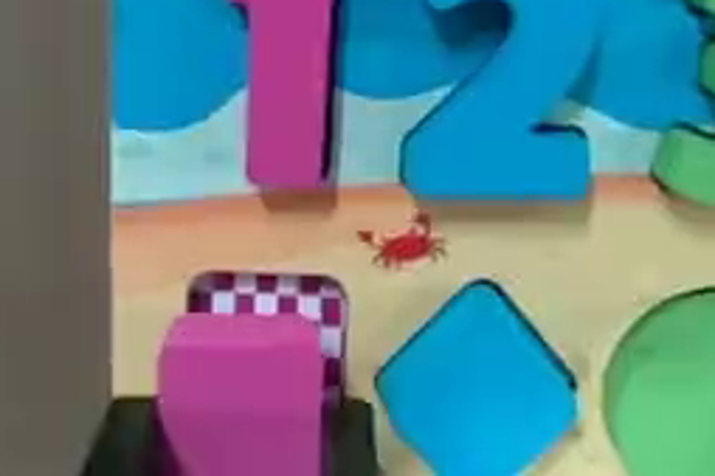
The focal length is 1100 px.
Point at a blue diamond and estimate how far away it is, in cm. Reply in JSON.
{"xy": [471, 390], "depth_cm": 16.1}
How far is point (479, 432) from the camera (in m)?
0.162
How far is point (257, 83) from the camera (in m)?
0.152
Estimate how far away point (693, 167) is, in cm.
15.5
